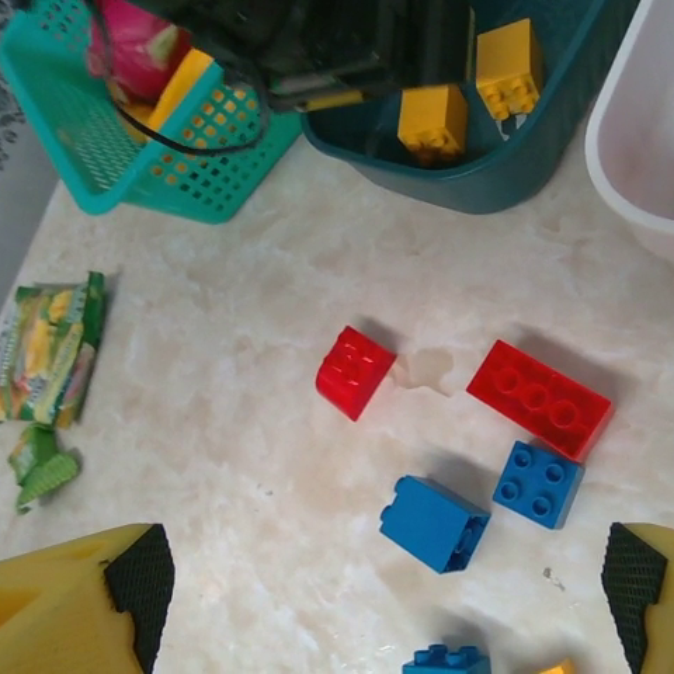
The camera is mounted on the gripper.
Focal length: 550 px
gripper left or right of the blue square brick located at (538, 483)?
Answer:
Left.
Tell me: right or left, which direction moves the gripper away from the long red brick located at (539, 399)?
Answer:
Left.
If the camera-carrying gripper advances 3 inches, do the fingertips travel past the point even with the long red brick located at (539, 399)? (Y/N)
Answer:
N.
